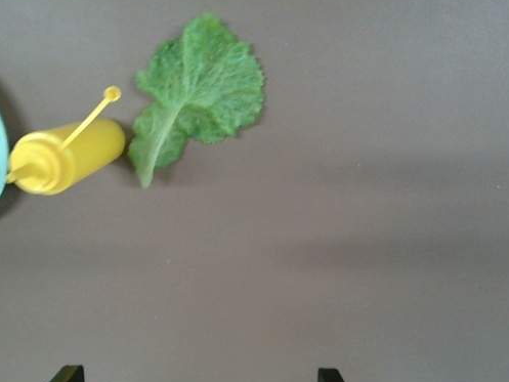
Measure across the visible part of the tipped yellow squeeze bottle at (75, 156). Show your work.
Actual size ≈ 4.4 cm
Edge pixels: (58, 127), (86, 176)
Size in the image = √((86 - 58)² + (176 - 127)²) = 56 px
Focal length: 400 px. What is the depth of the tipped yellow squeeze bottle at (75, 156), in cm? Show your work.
Depth = focal length × actual size / size in the image = 400 × 4.4 / 56 = 31.4 cm
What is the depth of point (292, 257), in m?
0.47
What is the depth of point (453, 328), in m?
0.50
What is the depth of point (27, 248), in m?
0.48
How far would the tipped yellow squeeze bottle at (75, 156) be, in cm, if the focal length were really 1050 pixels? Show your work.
Depth = focal length × actual size / size in the image = 1050 × 4.4 / 56 = 82.5 cm
